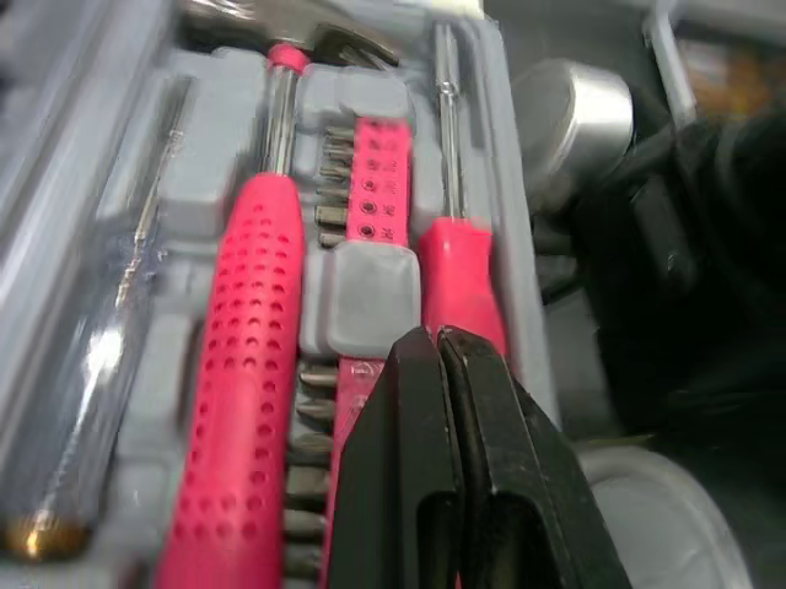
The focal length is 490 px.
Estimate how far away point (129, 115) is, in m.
0.121
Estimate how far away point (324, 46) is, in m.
0.156
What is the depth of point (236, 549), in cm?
8.1
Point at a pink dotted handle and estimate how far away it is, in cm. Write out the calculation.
Pixel: (459, 300)
Opposite edges: (424, 292), (491, 284)
Size in the image = √((491 - 424)² + (292 - 284)²) = 67 px
Real size ≈ 1.6 cm
Distance = focal length × real size / size in the image = 490 × 1.6 / 67 = 11.7 cm
